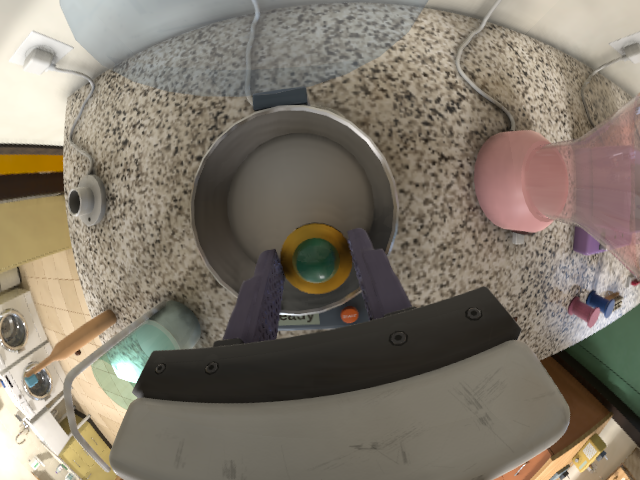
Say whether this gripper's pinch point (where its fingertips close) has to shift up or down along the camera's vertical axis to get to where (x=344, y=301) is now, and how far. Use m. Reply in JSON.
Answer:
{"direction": "down", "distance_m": 0.038}

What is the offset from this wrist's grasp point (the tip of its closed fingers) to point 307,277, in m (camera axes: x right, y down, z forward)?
(-0.004, 0.013, -0.009)

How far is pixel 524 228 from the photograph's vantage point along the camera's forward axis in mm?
220

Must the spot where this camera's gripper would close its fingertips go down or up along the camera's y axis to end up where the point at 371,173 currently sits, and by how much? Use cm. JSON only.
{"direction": "up", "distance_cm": 6.4}

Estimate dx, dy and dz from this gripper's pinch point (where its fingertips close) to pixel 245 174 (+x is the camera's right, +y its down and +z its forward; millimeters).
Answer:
(-68, -71, 76)

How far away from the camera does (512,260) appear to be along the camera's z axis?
0.920 feet

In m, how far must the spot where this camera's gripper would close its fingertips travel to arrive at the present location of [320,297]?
0.07

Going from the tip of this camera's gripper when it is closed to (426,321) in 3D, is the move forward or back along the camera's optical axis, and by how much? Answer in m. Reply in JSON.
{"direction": "back", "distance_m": 0.095}

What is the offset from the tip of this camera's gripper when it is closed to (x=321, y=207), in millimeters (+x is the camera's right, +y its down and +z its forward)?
(5, -38, 80)

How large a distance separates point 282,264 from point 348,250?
0.133 feet

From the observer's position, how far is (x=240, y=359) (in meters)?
0.06

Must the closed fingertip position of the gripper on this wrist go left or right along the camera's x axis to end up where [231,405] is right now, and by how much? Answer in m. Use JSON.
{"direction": "left", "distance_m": 0.018}

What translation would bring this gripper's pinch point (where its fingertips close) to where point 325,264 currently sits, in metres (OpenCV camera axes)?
(0.006, 0.005, -0.012)

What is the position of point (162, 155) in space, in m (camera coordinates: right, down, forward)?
(-0.202, -0.108, 0.269)

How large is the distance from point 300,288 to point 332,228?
42 millimetres

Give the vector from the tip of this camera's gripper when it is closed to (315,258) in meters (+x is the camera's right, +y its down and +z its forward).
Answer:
(0.001, 0.002, -0.013)

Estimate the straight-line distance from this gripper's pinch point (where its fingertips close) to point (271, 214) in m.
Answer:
0.10

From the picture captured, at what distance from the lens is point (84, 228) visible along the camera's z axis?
29.3 centimetres

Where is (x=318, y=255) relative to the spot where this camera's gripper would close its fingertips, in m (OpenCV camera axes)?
(0.002, 0.000, -0.013)

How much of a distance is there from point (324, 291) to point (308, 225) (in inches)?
1.65
